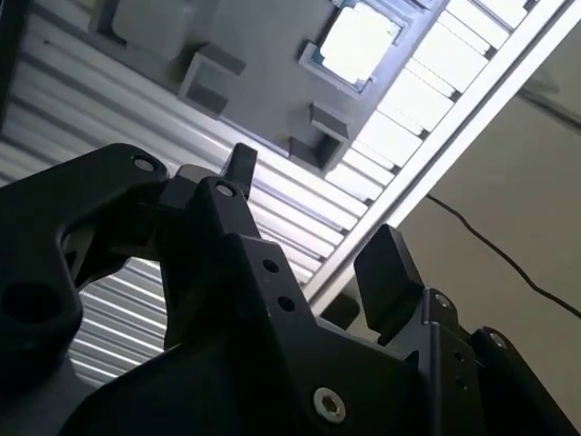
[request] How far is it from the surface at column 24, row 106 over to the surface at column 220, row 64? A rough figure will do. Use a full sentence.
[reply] The surface at column 24, row 106 and the surface at column 220, row 64 sit about 19 cm from each other.
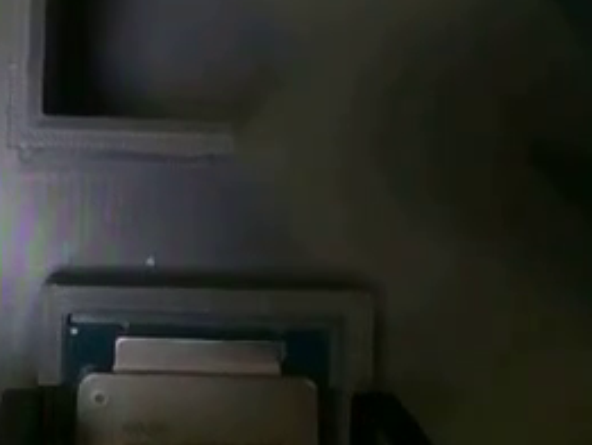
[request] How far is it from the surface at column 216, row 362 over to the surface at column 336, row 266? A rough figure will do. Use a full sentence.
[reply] The surface at column 216, row 362 and the surface at column 336, row 266 sit about 3 cm from each other.
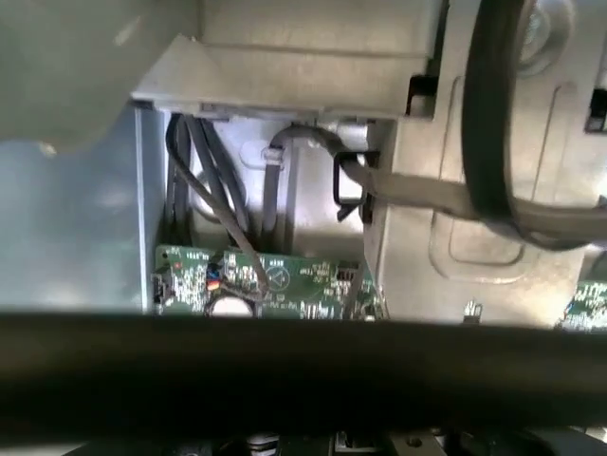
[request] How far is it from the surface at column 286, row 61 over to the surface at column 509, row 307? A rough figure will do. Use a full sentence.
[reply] The surface at column 286, row 61 and the surface at column 509, row 307 sit about 8 cm from each other.
